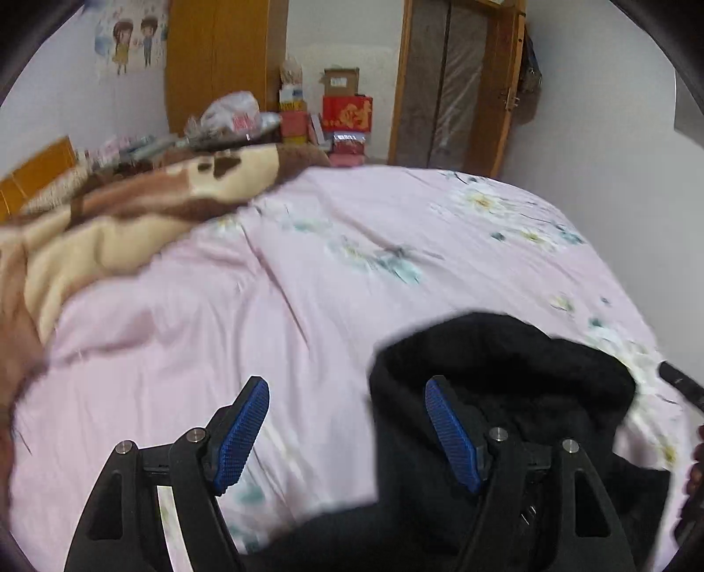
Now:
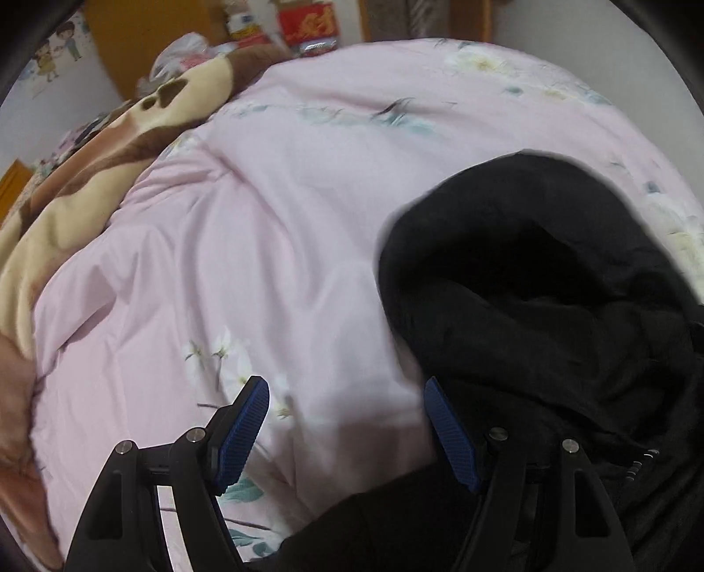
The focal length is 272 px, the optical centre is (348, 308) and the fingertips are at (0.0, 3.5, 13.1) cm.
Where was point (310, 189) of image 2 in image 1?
[327, 316]
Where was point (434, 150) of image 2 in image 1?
[416, 301]
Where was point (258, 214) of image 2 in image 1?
[287, 318]
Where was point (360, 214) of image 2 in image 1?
[357, 343]
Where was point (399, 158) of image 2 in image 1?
[390, 306]
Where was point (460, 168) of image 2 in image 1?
[430, 319]
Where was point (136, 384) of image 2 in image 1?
[167, 412]
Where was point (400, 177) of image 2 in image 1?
[387, 322]
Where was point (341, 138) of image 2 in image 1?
[353, 280]
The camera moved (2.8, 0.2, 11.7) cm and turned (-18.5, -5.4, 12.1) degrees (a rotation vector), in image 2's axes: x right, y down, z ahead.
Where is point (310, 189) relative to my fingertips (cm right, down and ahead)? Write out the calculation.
Match in image 1: (327, 316)
Lens distortion: too large to triangulate
Depth ≈ 21.1 cm
Right of the camera ≈ -3.2 cm
Down from the camera ≈ -9.9 cm
Offset = (right, down, depth) - fingertips = (-3.2, -9.9, 21.1) - (0.0, 3.5, 13.1) = (-3.2, -13.4, 8.0) cm
Is that point where the fingertips would close? no
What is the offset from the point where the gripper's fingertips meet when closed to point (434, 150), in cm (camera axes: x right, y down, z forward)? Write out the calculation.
Match in image 1: (416, 301)
Lens distortion: too large to triangulate
Depth ≈ 22.1 cm
Right of the camera ≈ 8.3 cm
Down from the camera ≈ -15.2 cm
Offset = (right, down, depth) - fingertips = (8.3, -15.2, 22.1) - (0.0, 3.5, 13.1) = (8.3, -18.7, 9.0) cm
Is that point where the fingertips would close? no
